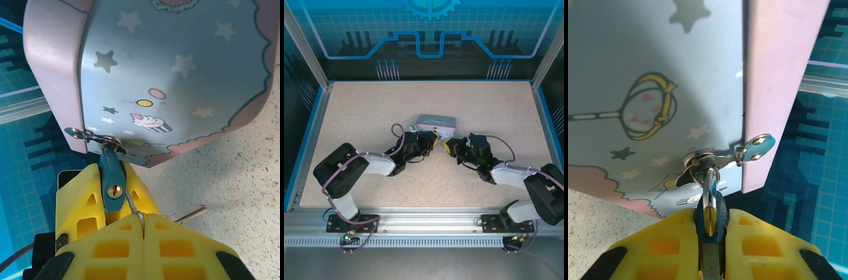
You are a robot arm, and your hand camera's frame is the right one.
**Which is nearer to us in this shot, the cartoon-printed tin at <611, 70> or the tiny dark-blue padlock at <710, 215>?**
The cartoon-printed tin

**Estimate the true distance between pixel <704, 17> and the hasp at <756, 147>.**
5.1 centimeters

**Which lies at a shorter distance from the camera: the small dark padlock at <709, 204> or pixel <820, 44>?**
The small dark padlock at <709, 204>

